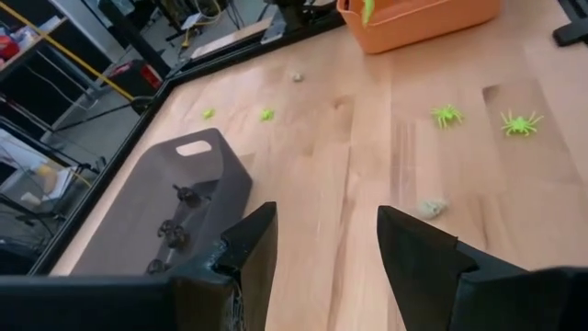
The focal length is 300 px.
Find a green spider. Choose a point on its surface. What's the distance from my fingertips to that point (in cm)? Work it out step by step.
Where the fingertips would meet: at (323, 220), depth ≈ 11.0 cm
Green spider: at (446, 114), depth ≈ 31.0 cm
Forward = object depth − fingertip depth = 31.0 − 11.0 = 20.0 cm
Right of the fingertips ≈ 14.7 cm
Down from the fingertips ≈ -7.5 cm
Straight-line distance = √(forward² + right² + down²) = √(20.0² + 14.7² + (-7.5)²) = 25.9 cm
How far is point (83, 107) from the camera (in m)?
4.319
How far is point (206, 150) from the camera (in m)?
0.377
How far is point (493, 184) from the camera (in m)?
0.246
